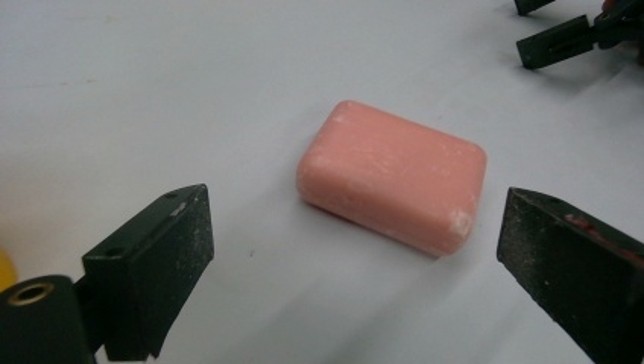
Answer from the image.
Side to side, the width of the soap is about 3 inches.
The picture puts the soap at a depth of 5 inches.
